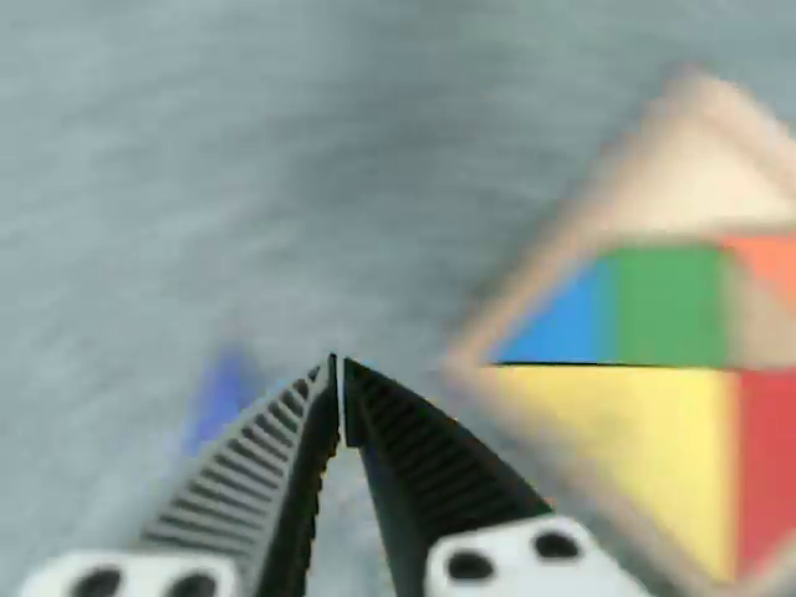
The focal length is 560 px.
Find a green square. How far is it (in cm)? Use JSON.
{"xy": [669, 286], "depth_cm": 16.6}
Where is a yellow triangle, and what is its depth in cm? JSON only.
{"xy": [653, 425], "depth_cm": 17.1}
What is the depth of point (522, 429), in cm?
17.7
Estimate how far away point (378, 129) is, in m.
0.181
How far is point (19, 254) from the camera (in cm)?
20.3
